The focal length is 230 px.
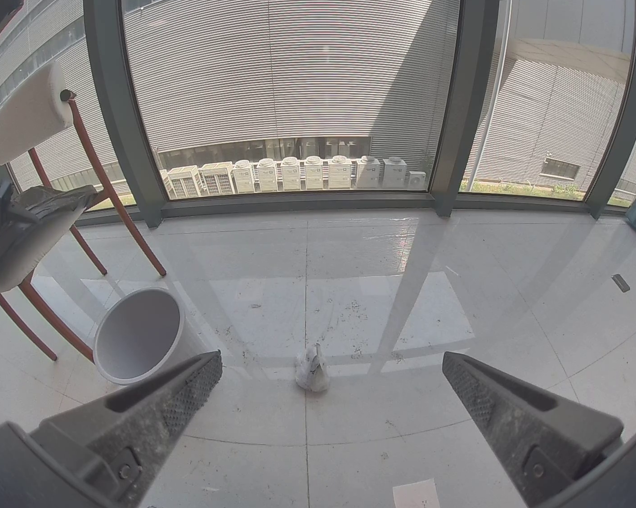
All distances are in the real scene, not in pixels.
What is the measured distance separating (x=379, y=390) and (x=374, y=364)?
0.231ft

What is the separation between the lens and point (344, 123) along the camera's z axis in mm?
894

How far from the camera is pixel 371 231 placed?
0.958 m

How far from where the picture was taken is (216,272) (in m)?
0.826

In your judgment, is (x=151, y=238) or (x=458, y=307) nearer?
(x=458, y=307)

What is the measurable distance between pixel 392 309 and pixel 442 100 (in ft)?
2.946

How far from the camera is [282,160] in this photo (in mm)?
1006

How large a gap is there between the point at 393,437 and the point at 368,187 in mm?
1006

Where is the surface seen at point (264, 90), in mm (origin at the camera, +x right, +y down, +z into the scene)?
(-222, -650, 800)

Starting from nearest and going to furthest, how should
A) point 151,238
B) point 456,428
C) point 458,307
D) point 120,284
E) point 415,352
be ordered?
point 456,428 < point 415,352 < point 458,307 < point 120,284 < point 151,238

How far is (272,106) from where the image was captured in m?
0.843

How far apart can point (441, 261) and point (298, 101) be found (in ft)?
2.795

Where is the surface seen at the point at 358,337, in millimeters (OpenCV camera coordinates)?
(111, 236, 626)

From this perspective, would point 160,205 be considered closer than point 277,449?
No

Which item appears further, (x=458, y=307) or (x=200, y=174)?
(x=200, y=174)

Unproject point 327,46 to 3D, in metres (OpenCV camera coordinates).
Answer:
(0.026, -0.775, 0.685)

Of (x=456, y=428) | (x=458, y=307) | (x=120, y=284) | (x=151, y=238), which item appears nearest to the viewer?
(x=456, y=428)

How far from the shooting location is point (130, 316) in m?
0.481

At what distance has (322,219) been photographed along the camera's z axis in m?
1.031

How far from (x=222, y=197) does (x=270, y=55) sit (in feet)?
2.247

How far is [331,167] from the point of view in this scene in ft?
3.382

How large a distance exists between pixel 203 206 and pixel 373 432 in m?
1.132

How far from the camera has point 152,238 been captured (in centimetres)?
99.4
